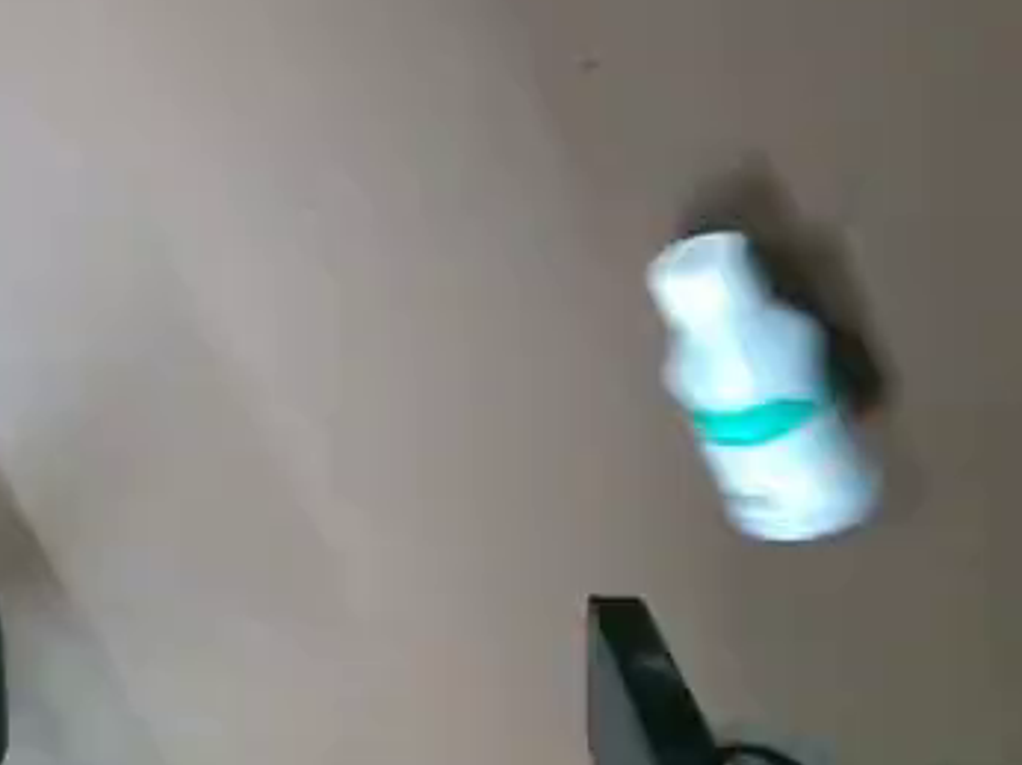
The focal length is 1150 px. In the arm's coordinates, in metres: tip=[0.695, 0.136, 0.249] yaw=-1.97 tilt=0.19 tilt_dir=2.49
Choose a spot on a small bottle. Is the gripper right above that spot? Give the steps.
Small bottle: pixel (748, 376)
Going straight down, the gripper lands at: (376, 174)
Offset right in the image ~ 0.117 m
Offset up in the image ~ -0.055 m
Image right, in the arm's axes = (cos(yaw), sin(yaw)) = (cos(-1.97), sin(-1.97)) = (-0.389, -0.921)
Image up, in the arm's axes = (-sin(yaw), cos(yaw)) = (0.921, -0.389)
Move = offset right * image right + offset up * image up = 0.117 * (-0.389, -0.921) + (-0.055) * (0.921, -0.389) = (-0.096, -0.086) m
New position = tip + move = (0.695, 0.136) + (-0.096, -0.086) = (0.599, 0.050) m
Distance to move = sqrt((-0.096)**2 + (-0.086)**2) = 0.129 m
Lined up (within 0.02 m)? 0.129 >= 0.02, so no
